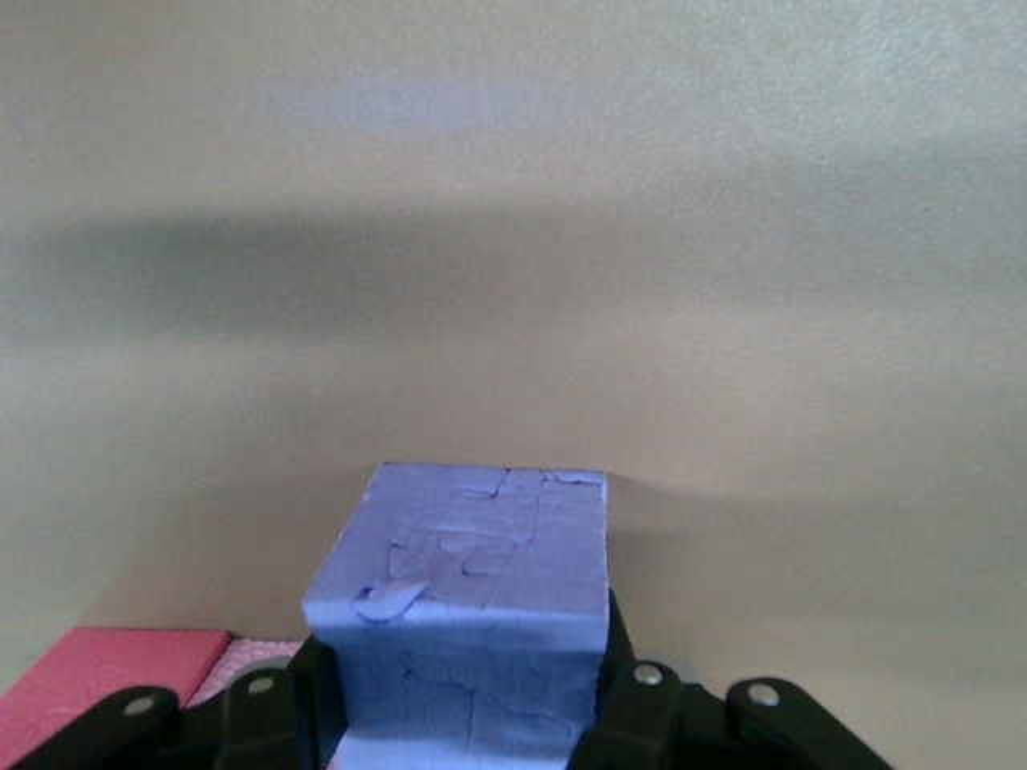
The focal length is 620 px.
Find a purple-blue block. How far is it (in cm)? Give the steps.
Position in the image: (454, 600)
Edge pixels: (307, 617), (607, 617)
Size in the image = 607 − 307 = 300 px
Actual size ≈ 5.9 cm
Depth = focal length × actual size ÷ size in the image = 620 × 5.9 ÷ 300 = 12.2 cm
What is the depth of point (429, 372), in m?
0.160
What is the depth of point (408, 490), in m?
0.159
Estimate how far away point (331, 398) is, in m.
0.166
